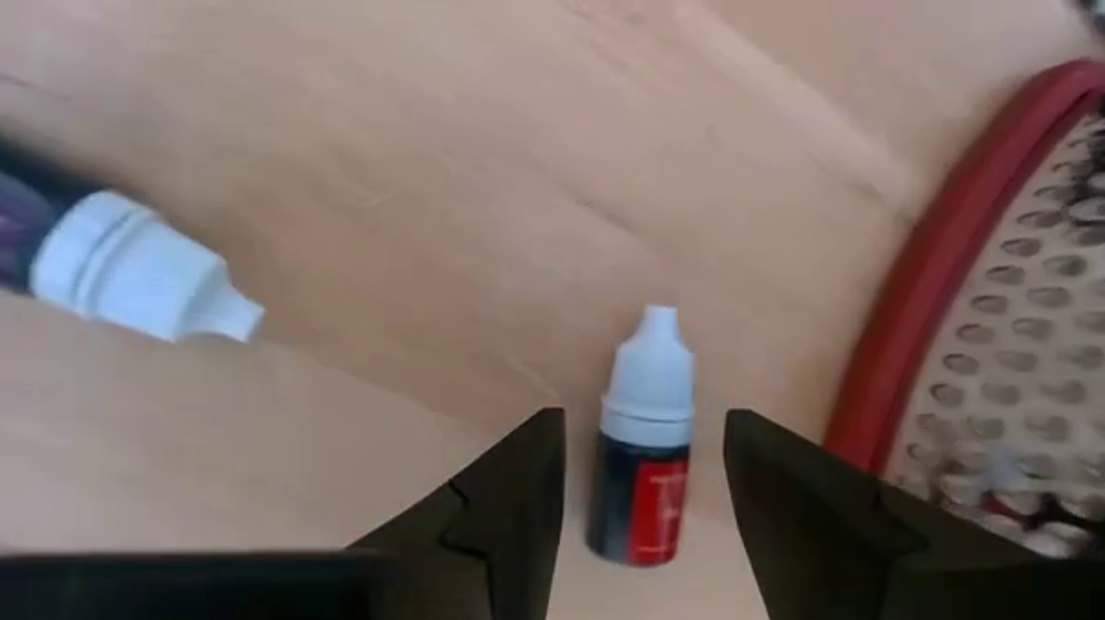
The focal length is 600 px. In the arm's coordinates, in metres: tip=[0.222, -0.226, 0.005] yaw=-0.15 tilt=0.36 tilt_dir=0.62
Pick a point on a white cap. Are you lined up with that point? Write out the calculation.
White cap: pixel (124, 273)
Spot straight below the gripper: (637, 431)
Gap right in the image ≈ -0.081 m
Gap up in the image ≈ 0.031 m
Image right, in the arm's axes = (cos(yaw), sin(yaw)) = (cos(-0.15), sin(-0.15)) = (0.989, -0.149)
Image up, in the arm's axes = (-sin(yaw), cos(yaw)) = (0.149, 0.989)
Move = gap right × image right + gap up × image up = -0.081 × (0.989, -0.149) + 0.031 × (0.149, 0.989) = (-0.075, 0.043) m
Target = tip + move = (0.222, -0.226) + (-0.075, 0.043) = (0.147, -0.183) m
Length of the move = √((-0.075)² + 0.043²) = 0.086 m
Lined up (within 0.02 m)? 0.086 ≥ 0.02, so no
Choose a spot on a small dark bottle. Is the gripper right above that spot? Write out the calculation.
Small dark bottle: pixel (649, 411)
Spot straight below the gripper: (637, 431)
Gap right in the image ≈ 0.002 m
Gap up in the image ≈ 0.004 m
Image right, in the arm's axes = (cos(yaw), sin(yaw)) = (cos(-0.15), sin(-0.15)) = (0.989, -0.149)
Image up, in the arm's axes = (-sin(yaw), cos(yaw)) = (0.149, 0.989)
Move = gap right × image right + gap up × image up = 0.002 × (0.989, -0.149) + 0.004 × (0.149, 0.989) = (0.003, 0.004) m
Target = tip + move = (0.222, -0.226) + (0.003, 0.004) = (0.225, -0.222) m
Length of the move = √(0.003² + 0.004²) = 0.005 m
Lined up (within 0.02 m)? 0.005 < 0.02, so yes
